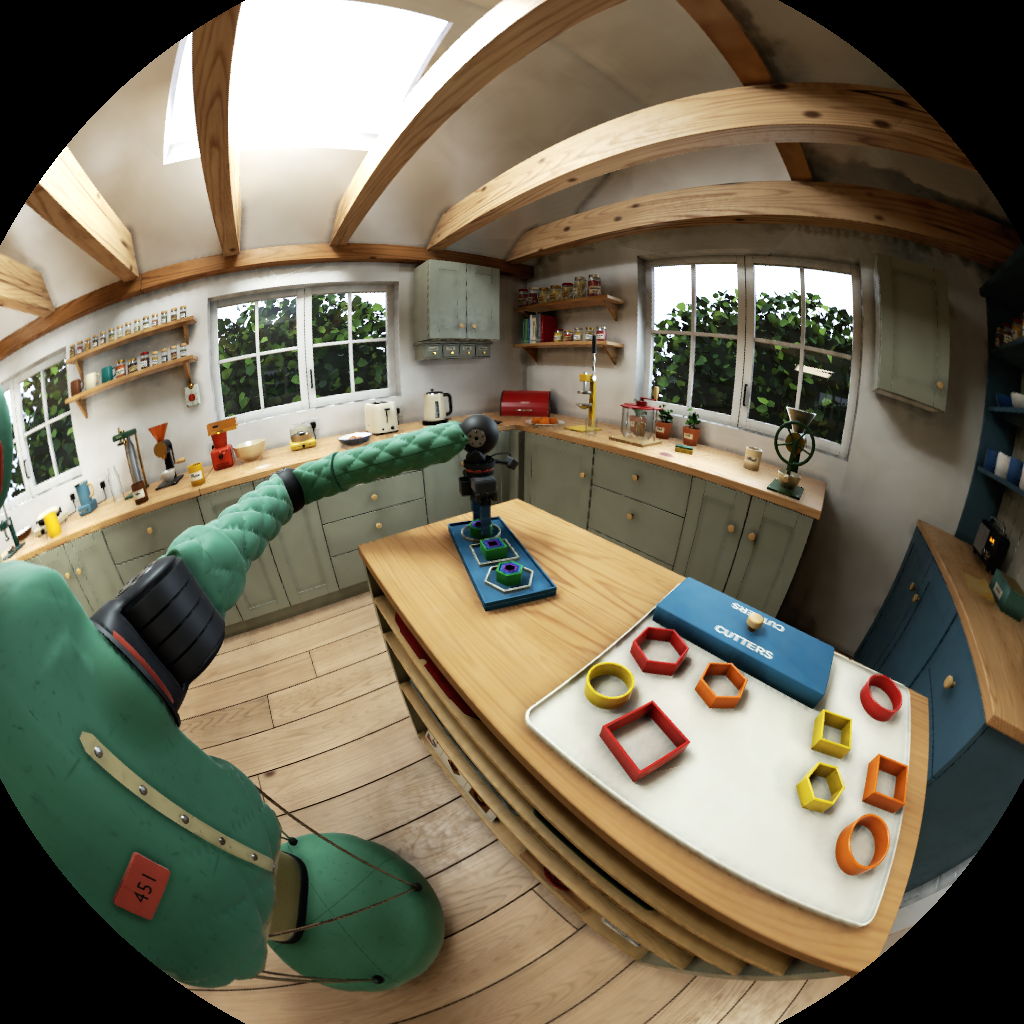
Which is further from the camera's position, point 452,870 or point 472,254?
point 472,254

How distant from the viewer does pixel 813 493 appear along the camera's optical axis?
1106 millimetres

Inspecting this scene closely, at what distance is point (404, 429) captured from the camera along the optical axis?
2.126 meters

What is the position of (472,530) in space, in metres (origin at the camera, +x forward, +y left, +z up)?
(0.795, 0.091, -0.042)

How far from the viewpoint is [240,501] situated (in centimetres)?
51.7

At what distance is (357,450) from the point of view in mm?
717

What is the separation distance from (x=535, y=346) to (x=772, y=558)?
2186mm

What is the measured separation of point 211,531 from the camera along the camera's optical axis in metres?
0.362

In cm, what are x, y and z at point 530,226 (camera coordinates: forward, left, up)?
(196.7, -13.7, 211.3)

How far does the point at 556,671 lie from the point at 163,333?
8.340ft

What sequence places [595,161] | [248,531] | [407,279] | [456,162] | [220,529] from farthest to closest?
[407,279], [456,162], [595,161], [248,531], [220,529]

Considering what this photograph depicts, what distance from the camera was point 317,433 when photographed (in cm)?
199.1

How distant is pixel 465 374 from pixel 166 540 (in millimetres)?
2295

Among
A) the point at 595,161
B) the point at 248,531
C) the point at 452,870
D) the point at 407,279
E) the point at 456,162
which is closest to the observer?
the point at 248,531

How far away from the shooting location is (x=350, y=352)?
202.7cm

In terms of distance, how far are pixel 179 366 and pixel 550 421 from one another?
2.423 meters

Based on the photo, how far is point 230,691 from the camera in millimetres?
1129

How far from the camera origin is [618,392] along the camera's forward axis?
2.213m

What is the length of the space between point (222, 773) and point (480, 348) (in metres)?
2.618

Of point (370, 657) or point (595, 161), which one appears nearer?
point (595, 161)

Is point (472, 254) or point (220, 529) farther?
point (472, 254)

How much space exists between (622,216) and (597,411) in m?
1.382

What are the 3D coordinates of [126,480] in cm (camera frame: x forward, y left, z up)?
(118.1, 238.1, 19.5)
